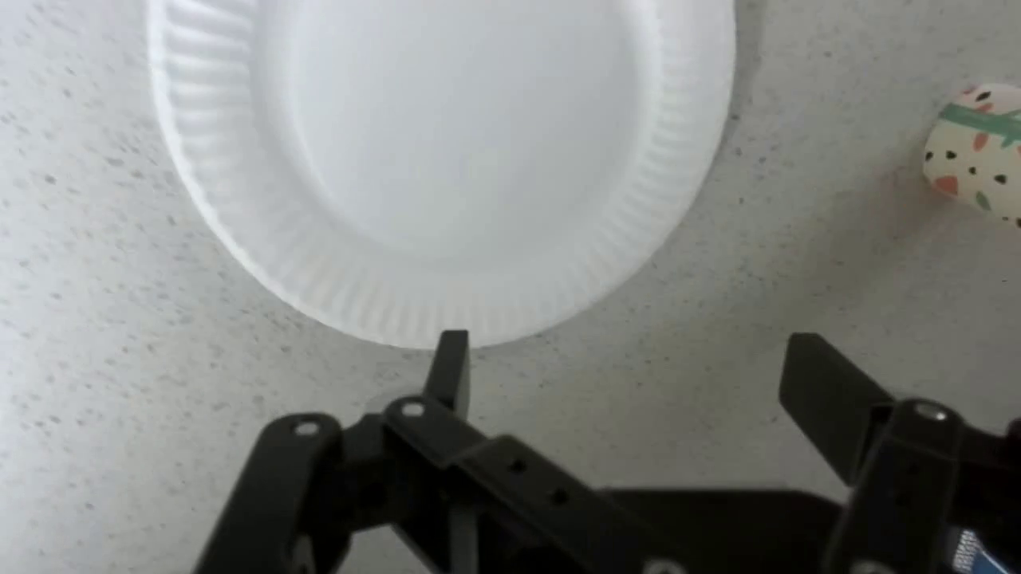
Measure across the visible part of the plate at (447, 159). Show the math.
Physical size ≈ 22.2 cm
Opposite edges: (178, 174), (706, 174)
Size in pixels = 706 − 178 = 528 px
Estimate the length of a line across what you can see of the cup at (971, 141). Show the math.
Physical size ≈ 6.2 cm
Opposite edges: (971, 87), (971, 205)
Size in pixels = 205 − 87 = 118 px
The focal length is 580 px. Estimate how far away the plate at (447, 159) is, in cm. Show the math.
Depth = focal length × physical size / size in pixels = 580 × 22.2 / 528 = 24.4 cm
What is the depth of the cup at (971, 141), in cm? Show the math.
Depth = focal length × physical size / size in pixels = 580 × 6.2 / 118 = 30.5 cm
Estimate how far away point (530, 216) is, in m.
0.277
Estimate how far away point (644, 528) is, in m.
0.076
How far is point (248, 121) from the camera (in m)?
0.218
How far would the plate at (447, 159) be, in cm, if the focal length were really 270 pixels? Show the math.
Depth = focal length × physical size / size in pixels = 270 × 22.2 / 528 = 11.4 cm
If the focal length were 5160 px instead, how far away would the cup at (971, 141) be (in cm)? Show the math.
Depth = focal length × physical size / size in pixels = 5160 × 6.2 / 118 = 271.1 cm
